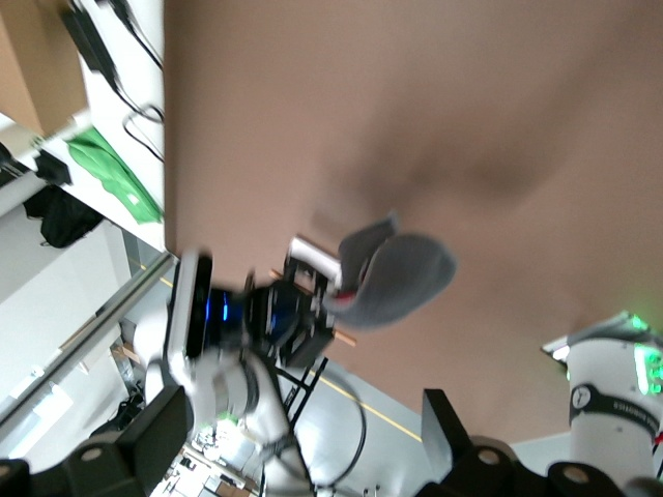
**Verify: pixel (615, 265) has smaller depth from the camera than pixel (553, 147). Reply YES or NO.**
NO

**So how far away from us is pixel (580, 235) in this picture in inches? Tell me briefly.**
Looks like 24.5 in.

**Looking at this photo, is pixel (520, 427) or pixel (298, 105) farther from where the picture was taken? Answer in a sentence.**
Pixel (520, 427) is the farther one.

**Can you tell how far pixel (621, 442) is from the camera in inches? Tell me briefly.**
Approximately 24.9 in.

